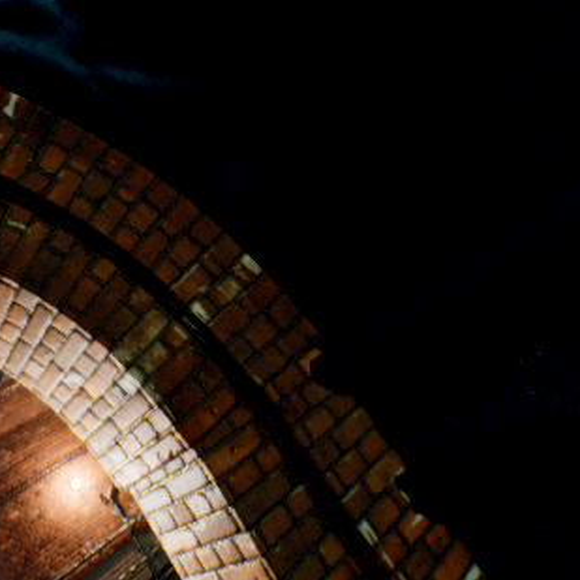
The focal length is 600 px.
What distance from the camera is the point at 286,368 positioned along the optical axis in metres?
2.35

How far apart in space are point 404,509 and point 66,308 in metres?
1.42

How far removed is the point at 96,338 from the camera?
2085 millimetres

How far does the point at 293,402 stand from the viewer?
2292mm

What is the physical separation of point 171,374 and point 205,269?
1.40 feet

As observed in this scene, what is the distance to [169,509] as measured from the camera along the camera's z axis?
242cm

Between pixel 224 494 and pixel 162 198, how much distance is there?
1140 millimetres

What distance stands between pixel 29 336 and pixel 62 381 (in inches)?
10.0

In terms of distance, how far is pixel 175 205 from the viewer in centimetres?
238

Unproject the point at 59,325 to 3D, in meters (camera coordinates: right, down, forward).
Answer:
(-0.87, 0.13, 2.12)

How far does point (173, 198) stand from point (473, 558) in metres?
1.75

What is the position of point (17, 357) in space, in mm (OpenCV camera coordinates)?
(-1156, 286, 2383)

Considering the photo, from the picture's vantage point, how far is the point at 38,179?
2.08 m

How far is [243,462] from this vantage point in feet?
7.31

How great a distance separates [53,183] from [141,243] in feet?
1.32

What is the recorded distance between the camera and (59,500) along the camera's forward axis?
11.0 m

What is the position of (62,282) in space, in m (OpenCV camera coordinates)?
(-0.85, -0.03, 2.10)

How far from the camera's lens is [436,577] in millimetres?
2286
